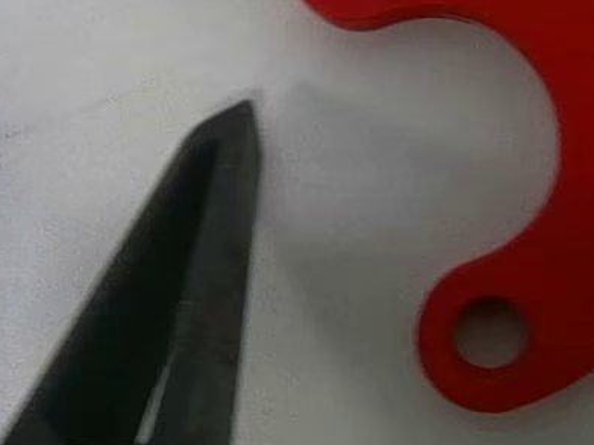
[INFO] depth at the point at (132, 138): 13.4 cm
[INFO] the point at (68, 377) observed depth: 8.6 cm
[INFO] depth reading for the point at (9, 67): 13.7 cm
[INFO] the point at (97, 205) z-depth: 13.4 cm
